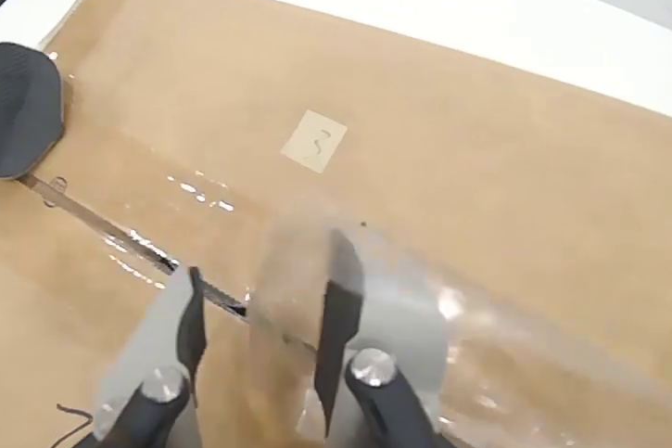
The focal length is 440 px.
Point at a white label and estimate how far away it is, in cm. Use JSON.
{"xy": [316, 137], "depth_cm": 16.8}
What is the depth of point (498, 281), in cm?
13.7
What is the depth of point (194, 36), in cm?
19.7
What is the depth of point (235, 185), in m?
0.17
